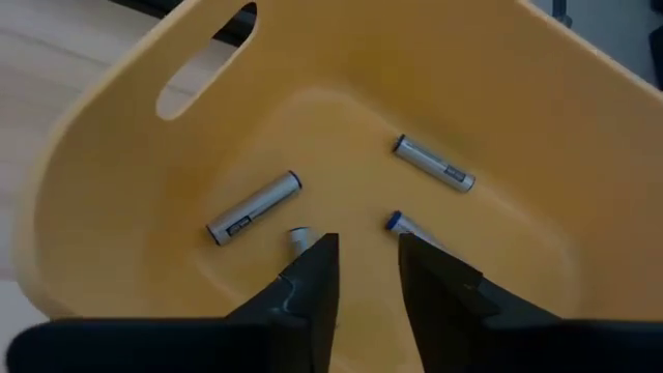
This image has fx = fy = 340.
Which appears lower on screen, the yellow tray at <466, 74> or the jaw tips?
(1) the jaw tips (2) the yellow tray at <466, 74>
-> (1) the jaw tips
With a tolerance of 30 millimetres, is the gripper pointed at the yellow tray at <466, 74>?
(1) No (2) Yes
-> (1) No
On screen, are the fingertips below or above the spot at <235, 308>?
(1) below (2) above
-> (2) above
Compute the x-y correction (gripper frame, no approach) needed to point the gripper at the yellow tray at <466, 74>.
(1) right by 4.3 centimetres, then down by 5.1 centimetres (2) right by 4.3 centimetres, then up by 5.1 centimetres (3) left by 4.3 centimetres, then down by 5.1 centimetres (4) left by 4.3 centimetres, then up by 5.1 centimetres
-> (2) right by 4.3 centimetres, then up by 5.1 centimetres
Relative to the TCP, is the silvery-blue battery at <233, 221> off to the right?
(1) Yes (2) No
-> (2) No
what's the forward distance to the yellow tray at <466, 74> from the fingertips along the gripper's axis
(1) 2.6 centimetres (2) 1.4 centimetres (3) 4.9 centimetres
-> (3) 4.9 centimetres
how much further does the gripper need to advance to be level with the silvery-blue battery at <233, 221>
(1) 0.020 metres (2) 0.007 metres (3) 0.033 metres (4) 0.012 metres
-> (3) 0.033 metres
